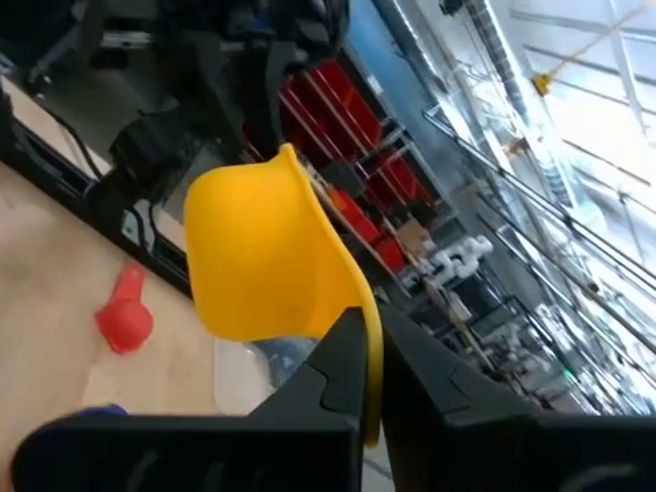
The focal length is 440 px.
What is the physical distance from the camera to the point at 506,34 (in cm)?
387.2

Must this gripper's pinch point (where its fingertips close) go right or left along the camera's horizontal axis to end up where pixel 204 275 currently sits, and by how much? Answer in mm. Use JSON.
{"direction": "left", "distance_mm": 44}

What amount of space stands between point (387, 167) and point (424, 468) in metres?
4.526

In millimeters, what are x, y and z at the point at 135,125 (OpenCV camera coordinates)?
(-232, -146, 533)

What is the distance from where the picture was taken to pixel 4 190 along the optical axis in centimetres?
47.9

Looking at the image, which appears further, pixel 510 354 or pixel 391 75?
pixel 510 354

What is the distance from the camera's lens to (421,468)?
0.218ft

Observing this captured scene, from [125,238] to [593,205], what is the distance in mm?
4945

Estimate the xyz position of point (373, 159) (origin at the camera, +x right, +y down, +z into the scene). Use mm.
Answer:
(449, -853, 4401)

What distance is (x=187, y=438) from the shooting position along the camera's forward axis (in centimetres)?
3.5

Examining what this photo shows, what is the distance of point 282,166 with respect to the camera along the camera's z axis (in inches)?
5.13

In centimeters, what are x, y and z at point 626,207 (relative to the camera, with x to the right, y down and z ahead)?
(273.4, -35.6, 410.1)

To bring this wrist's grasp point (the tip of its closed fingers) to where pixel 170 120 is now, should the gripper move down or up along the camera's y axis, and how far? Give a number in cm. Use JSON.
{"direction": "up", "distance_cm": 17.0}

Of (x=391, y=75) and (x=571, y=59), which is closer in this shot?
(x=571, y=59)

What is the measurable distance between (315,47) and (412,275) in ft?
11.158

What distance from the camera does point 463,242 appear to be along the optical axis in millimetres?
3458

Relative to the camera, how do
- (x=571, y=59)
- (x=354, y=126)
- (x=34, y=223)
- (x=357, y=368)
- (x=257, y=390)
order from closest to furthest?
(x=357, y=368) < (x=34, y=223) < (x=257, y=390) < (x=571, y=59) < (x=354, y=126)

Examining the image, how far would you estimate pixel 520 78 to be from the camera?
399.5cm

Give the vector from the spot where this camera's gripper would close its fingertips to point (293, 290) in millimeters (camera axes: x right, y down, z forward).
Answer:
(-19, -7, 18)

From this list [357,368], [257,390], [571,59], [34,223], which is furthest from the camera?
[571,59]

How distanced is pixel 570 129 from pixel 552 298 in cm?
185.7

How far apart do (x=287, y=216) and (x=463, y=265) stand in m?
3.480

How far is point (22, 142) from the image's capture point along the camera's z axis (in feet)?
1.673

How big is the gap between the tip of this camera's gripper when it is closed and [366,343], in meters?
0.024

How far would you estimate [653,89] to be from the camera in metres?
3.114

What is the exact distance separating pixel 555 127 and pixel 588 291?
1830 millimetres
